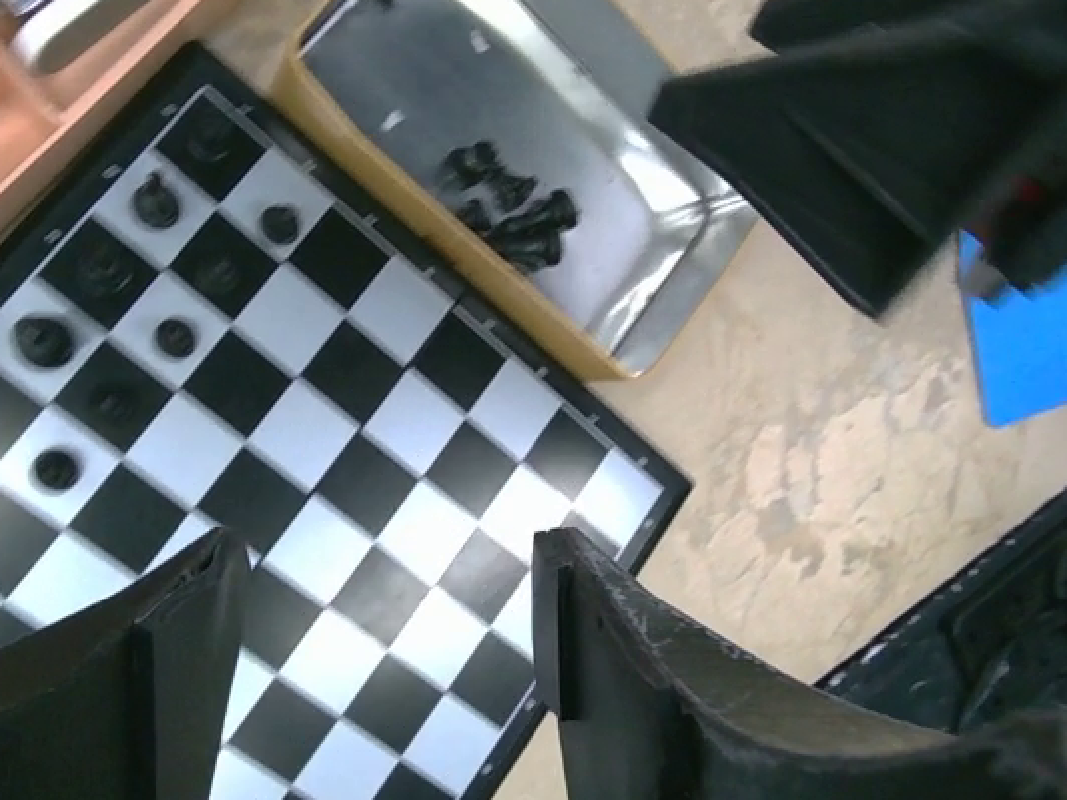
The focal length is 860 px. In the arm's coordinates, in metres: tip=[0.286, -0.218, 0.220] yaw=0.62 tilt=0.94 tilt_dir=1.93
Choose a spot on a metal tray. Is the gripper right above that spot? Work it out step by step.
Metal tray: at (447, 68)
Going straight down, the gripper lands at: (258, 495)
Offset right in the picture ≈ 0.077 m
Offset up in the picture ≈ 0.181 m
Picture right, in the arm's axes = (cos(yaw), sin(yaw)) = (cos(0.62), sin(0.62)) = (0.814, 0.581)
Picture up, in the arm's axes = (-sin(yaw), cos(yaw)) = (-0.581, 0.814)
Move = offset right × picture right + offset up × picture up = 0.077 × (0.814, 0.581) + 0.181 × (-0.581, 0.814) = (-0.042, 0.192) m
Goal = tip + move = (0.286, -0.218) + (-0.042, 0.192) = (0.244, -0.026) m
Distance to move = √((-0.042)² + 0.192²) = 0.197 m
Lined up (within 0.02 m)? 0.197 ≥ 0.02, so no
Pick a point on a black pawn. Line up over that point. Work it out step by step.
Black pawn: at (42, 332)
Going straight down, the gripper lands at: (258, 495)
Offset right in the picture ≈ -0.076 m
Offset up in the picture ≈ 0.058 m
Picture right, in the arm's axes = (cos(yaw), sin(yaw)) = (cos(0.62), sin(0.62)) = (0.814, 0.581)
Picture up, in the arm's axes = (-sin(yaw), cos(yaw)) = (-0.581, 0.814)
Move = offset right × picture right + offset up × picture up = -0.076 × (0.814, 0.581) + 0.058 × (-0.581, 0.814) = (-0.096, 0.003) m
Goal = tip + move = (0.286, -0.218) + (-0.096, 0.003) = (0.190, -0.215) m
Distance to move = √((-0.096)² + 0.003²) = 0.096 m
Already lined up (within 0.02 m)? 0.096 ≥ 0.02, so no
